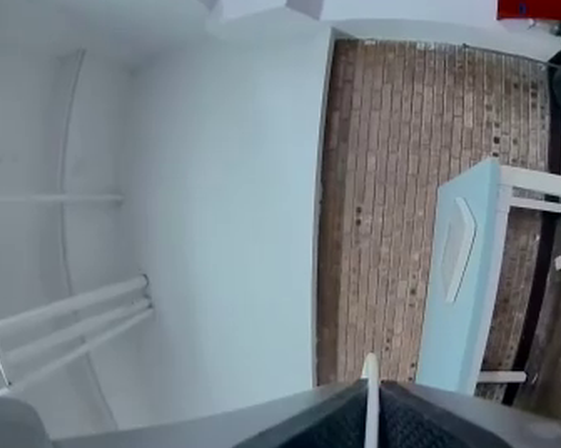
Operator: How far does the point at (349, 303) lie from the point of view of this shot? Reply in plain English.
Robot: I'd say 1.50m.
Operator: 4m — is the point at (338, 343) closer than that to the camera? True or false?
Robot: true
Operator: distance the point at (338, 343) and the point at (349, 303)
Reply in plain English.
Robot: It comes to 0.31m.
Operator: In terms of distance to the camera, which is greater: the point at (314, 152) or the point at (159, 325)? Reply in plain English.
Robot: The point at (159, 325) is the more distant one.
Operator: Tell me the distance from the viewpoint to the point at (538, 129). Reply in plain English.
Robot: It's roughly 0.96m from the lens.
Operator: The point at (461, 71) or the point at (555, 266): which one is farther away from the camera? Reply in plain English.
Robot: Probably the point at (461, 71).
